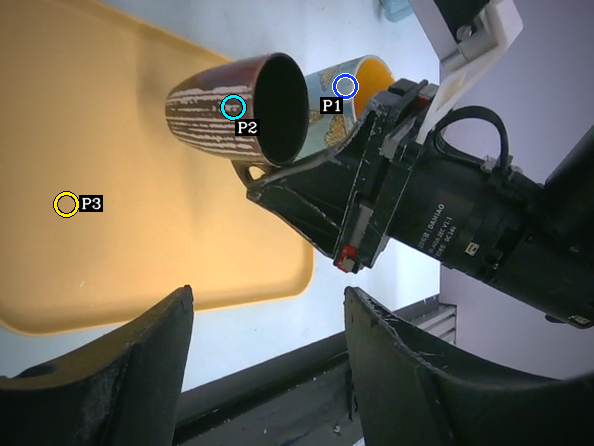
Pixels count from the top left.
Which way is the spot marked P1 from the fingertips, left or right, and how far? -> Right 60 millimetres.
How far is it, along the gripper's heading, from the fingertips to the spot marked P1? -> 214 millimetres.
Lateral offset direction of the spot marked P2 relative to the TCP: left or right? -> Left.
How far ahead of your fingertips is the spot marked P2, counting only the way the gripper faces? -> 127 millimetres.
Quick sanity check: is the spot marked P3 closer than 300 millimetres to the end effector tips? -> Yes.
